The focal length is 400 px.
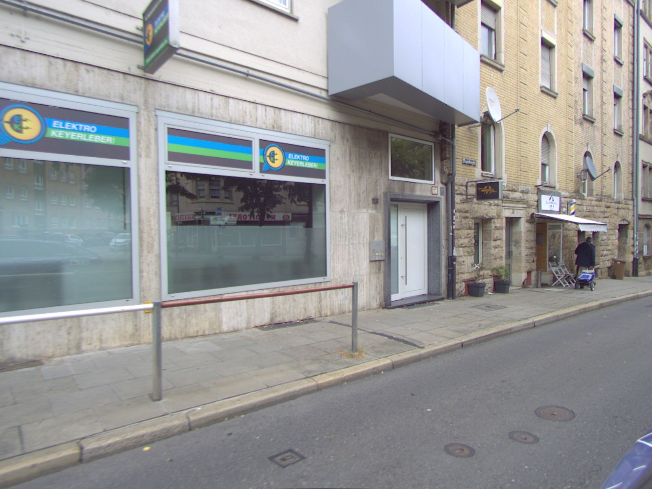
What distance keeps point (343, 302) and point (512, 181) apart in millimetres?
7730

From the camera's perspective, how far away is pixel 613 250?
18.8 metres

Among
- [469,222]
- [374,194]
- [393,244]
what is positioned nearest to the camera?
[374,194]

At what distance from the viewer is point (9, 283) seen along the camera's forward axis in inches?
185

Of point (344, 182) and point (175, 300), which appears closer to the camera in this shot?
point (175, 300)

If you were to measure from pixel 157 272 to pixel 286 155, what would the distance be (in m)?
2.89

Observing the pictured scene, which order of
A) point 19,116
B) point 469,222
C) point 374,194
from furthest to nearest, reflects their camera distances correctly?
point 469,222 → point 374,194 → point 19,116

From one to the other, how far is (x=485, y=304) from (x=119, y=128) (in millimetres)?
8210

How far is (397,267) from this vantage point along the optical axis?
9601 mm

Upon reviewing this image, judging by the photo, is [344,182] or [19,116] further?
[344,182]

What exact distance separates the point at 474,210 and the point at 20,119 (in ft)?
33.2

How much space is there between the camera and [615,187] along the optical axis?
62.7 ft

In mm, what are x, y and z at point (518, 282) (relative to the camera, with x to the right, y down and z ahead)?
(6383, 1211, 13474)

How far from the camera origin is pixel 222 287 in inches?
251

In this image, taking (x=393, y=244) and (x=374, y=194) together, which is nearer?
(x=374, y=194)

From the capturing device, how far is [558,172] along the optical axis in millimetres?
15043

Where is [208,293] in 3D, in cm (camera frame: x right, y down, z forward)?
(-181, 72, 624)

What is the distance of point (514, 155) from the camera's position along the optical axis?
503 inches

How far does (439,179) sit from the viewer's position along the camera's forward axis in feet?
33.6

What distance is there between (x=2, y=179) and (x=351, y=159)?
5.61 m

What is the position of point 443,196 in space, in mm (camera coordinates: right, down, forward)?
(3018, -1186, 10359)

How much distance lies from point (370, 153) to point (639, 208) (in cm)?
1986

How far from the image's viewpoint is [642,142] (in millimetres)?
20967
